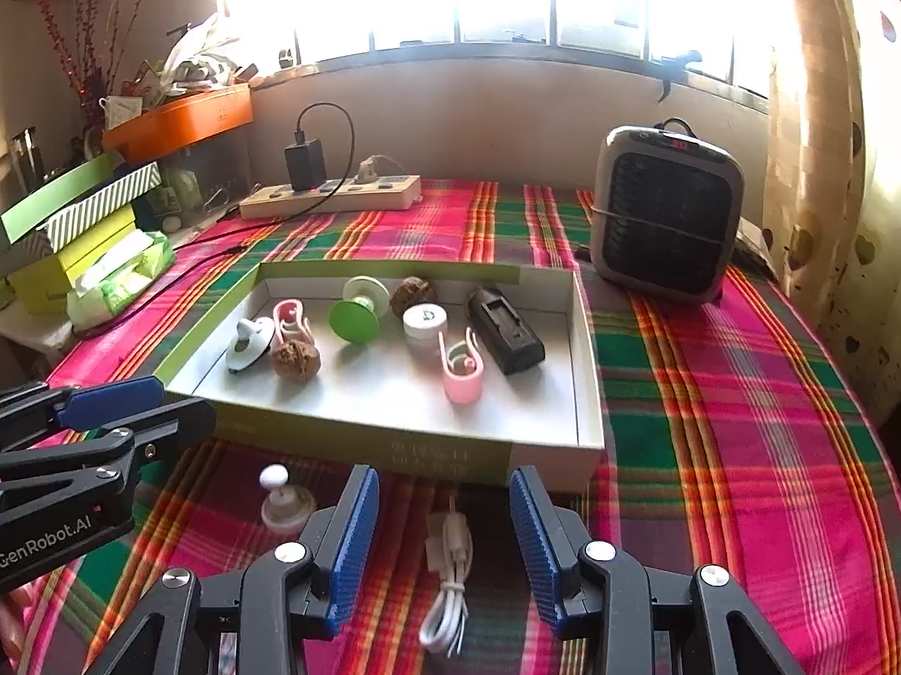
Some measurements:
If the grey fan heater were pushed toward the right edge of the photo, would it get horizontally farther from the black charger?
yes
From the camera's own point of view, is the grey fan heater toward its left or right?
right
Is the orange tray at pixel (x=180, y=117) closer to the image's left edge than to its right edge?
yes
